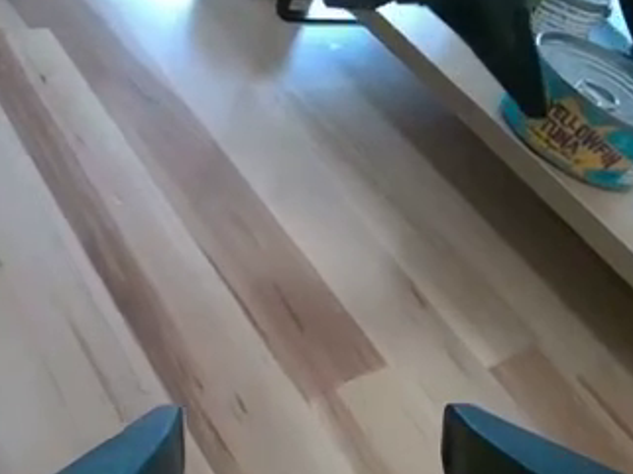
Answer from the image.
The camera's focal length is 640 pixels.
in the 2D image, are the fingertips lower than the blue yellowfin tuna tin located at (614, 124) yes
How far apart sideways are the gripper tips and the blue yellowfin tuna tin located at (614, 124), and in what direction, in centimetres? right: 14.6 centimetres
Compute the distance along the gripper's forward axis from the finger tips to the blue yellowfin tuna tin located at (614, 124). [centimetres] around 19.9 centimetres
